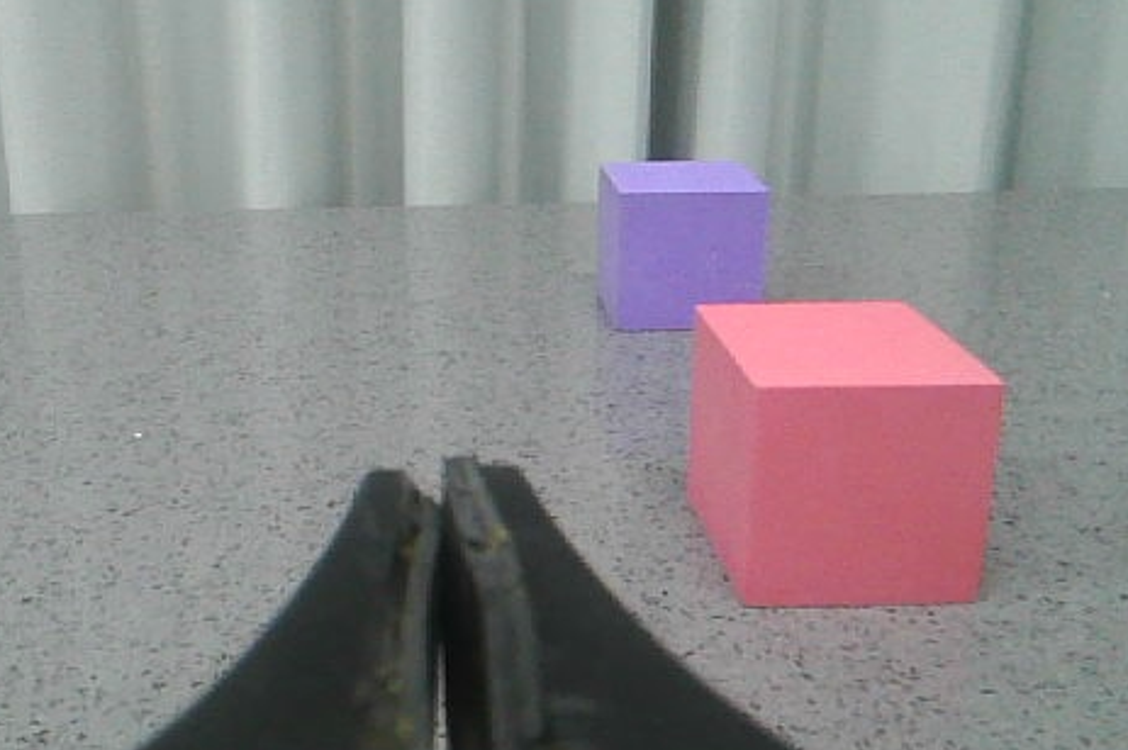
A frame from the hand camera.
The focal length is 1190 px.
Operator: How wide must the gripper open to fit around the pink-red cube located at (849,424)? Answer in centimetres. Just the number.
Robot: 8.1
